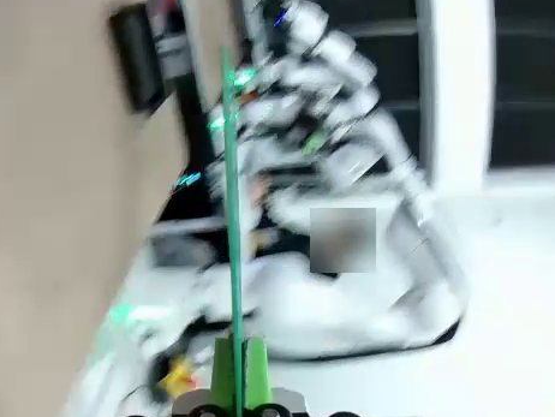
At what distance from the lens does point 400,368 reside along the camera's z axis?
3.145 metres

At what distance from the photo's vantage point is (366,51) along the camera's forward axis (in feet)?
14.874

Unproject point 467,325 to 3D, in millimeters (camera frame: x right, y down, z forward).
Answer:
(1629, 952, 3365)

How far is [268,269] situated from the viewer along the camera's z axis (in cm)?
90.0

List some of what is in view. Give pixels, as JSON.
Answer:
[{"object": "PCB", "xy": [228, 190]}]

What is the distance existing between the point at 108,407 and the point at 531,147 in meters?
5.625

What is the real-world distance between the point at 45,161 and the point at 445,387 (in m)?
3.217

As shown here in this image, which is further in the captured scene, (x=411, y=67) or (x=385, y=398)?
(x=411, y=67)

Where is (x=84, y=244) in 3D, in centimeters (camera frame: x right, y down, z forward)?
(-23.6, 4.2, 49.7)

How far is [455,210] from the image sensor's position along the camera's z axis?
4.779 m

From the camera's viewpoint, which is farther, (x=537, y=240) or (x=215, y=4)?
(x=537, y=240)

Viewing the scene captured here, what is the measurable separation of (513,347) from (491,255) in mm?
1193

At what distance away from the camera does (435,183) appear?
500.8 centimetres

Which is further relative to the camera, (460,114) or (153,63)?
(460,114)

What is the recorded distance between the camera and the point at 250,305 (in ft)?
2.847

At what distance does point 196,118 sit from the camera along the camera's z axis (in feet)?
5.861

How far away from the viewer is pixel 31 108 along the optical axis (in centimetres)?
40.5

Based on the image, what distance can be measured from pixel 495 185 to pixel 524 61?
5.225ft
